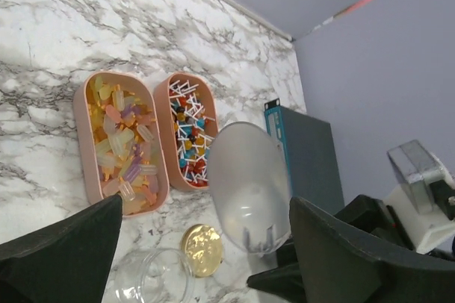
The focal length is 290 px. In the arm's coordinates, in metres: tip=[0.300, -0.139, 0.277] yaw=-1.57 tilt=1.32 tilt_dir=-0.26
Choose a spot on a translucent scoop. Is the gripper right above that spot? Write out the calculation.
Translucent scoop: pixel (248, 178)
Where the gripper would land: (43, 237)
Gap right in the image ≈ 0.081 m
Gap up in the image ≈ 0.038 m
Image right, in the arm's axes = (cos(yaw), sin(yaw)) = (cos(-1.57), sin(-1.57)) = (0.001, -1.000)
Image up, in the arm's axes = (-sin(yaw), cos(yaw)) = (1.000, 0.001)
Move = gap right · image right + gap up · image up = 0.081 · (0.001, -1.000) + 0.038 · (1.000, 0.001) = (0.038, -0.081) m
New position = tip + move = (0.300, -0.139) + (0.038, -0.081) = (0.338, -0.220) m
Distance to move = √(0.038² + (-0.081)²) = 0.089 m
Lined up (within 0.02 m)? 0.089 ≥ 0.02, so no
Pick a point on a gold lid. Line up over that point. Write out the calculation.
Gold lid: pixel (202, 244)
Where the gripper would land: (43, 237)
Gap right in the image ≈ 0.232 m
Gap up in the image ≈ 0.005 m (measured parallel to the ground, though from here the point appears below the landing spot)
Image right, in the arm's axes = (cos(yaw), sin(yaw)) = (cos(-1.57), sin(-1.57)) = (0.001, -1.000)
Image up, in the arm's axes = (-sin(yaw), cos(yaw)) = (1.000, 0.001)
Move = gap right · image right + gap up · image up = 0.232 · (0.001, -1.000) + 0.005 · (1.000, 0.001) = (0.005, -0.232) m
New position = tip + move = (0.300, -0.139) + (0.005, -0.232) = (0.305, -0.371) m
Distance to move = √(0.005² + (-0.232)²) = 0.232 m
Lined up before moving (within 0.02 m)? 0.232 ≥ 0.02, so no
